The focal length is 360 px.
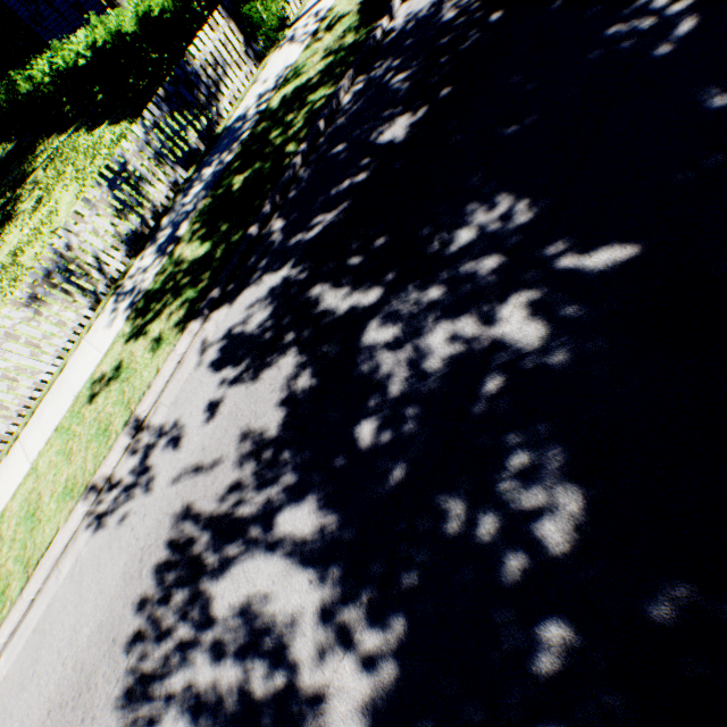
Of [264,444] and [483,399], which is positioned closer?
[483,399]

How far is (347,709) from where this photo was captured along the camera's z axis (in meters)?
2.87

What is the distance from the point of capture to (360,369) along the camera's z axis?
4.05 meters

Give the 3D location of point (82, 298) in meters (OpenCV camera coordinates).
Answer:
(-5.76, -1.34, 7.44)

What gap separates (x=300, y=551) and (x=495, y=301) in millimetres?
3125

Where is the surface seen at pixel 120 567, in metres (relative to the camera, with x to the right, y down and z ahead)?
(-3.08, 2.59, 4.62)

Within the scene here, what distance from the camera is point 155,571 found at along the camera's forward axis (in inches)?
170

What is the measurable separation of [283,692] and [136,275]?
291 inches

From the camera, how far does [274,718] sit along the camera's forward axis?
309cm

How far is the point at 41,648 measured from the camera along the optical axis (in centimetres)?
473

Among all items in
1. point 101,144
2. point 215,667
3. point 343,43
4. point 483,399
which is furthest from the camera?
point 101,144

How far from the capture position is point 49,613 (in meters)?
4.91

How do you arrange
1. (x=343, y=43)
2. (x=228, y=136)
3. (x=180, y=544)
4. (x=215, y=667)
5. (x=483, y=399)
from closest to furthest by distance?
1. (x=483, y=399)
2. (x=215, y=667)
3. (x=180, y=544)
4. (x=343, y=43)
5. (x=228, y=136)

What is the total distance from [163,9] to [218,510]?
12252mm

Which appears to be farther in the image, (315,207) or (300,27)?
(300,27)

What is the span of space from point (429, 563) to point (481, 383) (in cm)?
161

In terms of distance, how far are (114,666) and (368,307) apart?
4.98 metres

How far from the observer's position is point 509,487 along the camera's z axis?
2934mm

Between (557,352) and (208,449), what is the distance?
4.17 metres

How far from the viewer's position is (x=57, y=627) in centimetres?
474

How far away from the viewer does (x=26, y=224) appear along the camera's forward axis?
13.6 metres

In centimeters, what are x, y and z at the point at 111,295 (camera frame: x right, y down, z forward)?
(-524, -141, 757)

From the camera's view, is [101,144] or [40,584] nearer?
[40,584]
